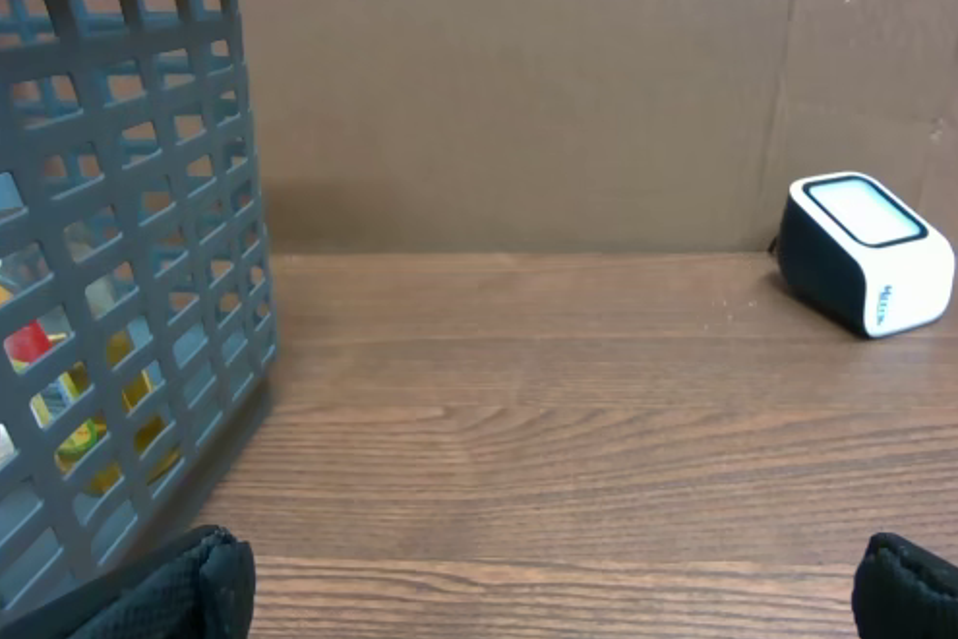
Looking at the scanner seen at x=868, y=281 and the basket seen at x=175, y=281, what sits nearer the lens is the basket.
